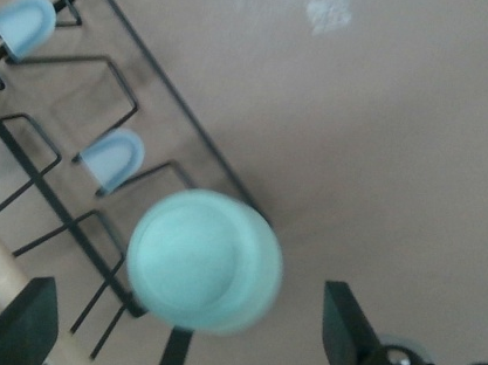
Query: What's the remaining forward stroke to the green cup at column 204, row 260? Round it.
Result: 3 cm
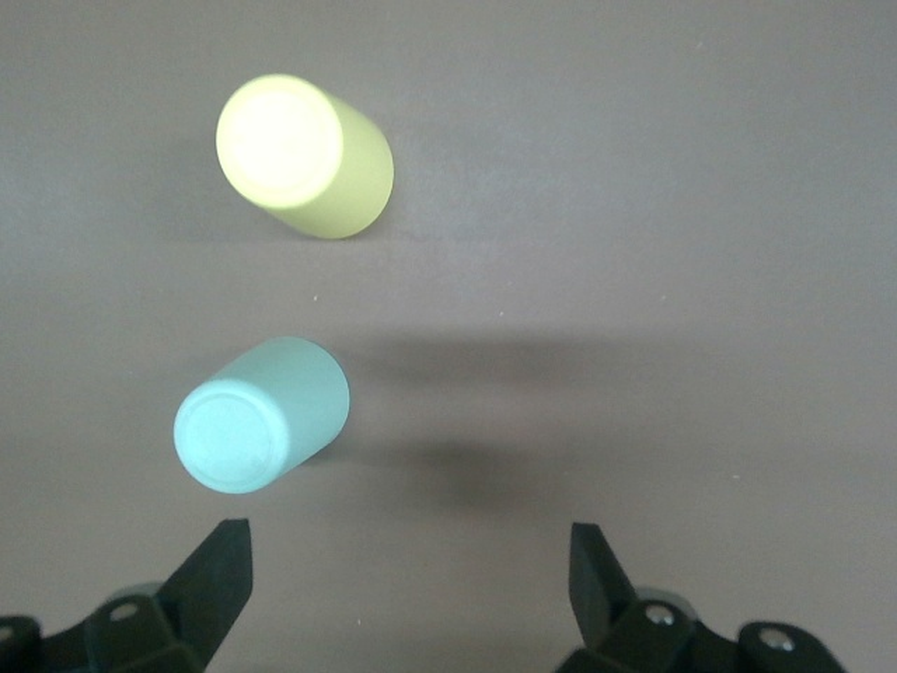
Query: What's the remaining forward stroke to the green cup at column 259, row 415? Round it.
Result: 9 cm
